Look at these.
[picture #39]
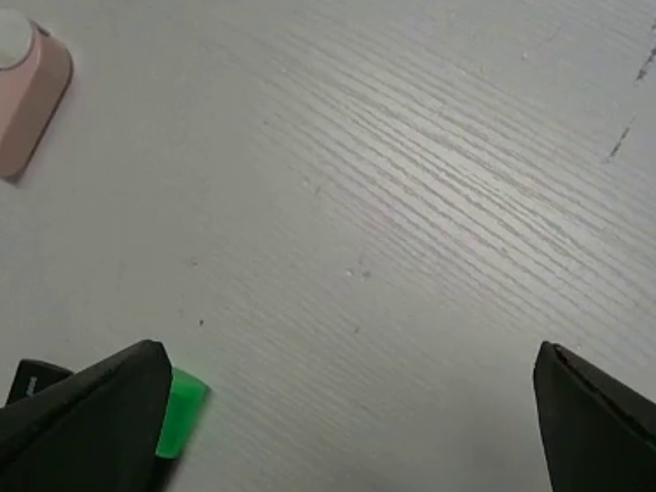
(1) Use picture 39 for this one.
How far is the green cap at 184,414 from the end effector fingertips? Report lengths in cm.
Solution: approx. 15.4 centimeters
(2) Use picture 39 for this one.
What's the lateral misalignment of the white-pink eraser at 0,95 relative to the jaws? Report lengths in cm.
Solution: 15.6 centimeters left
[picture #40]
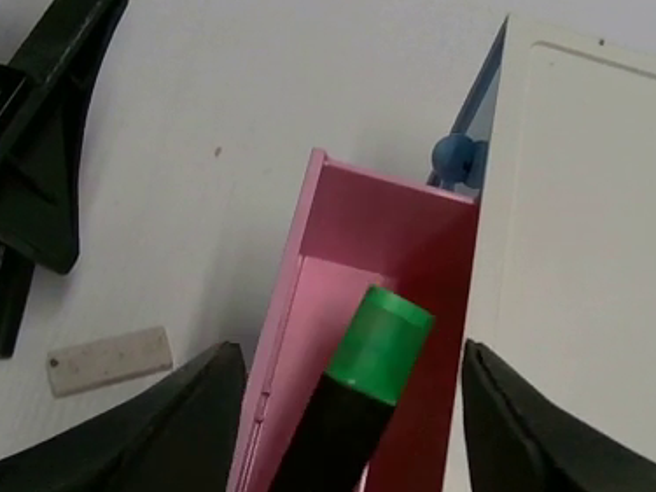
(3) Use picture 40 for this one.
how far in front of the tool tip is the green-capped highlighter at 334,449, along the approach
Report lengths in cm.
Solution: approx. 1.3 centimeters
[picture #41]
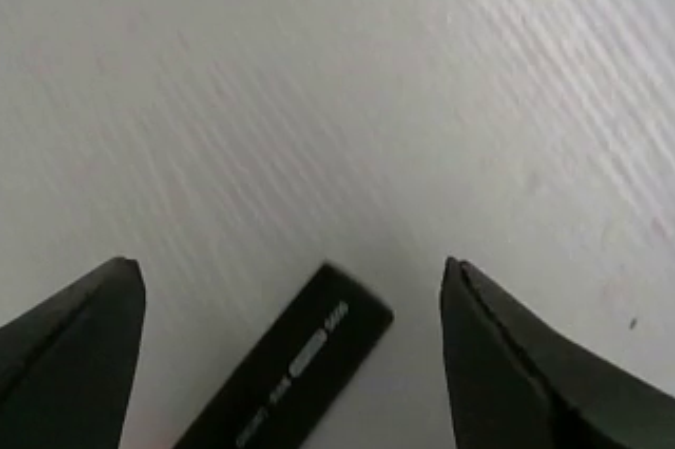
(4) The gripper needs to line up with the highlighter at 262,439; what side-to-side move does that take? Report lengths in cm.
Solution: 1.0 centimeters left
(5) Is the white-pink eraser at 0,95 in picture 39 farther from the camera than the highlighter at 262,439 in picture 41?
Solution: yep
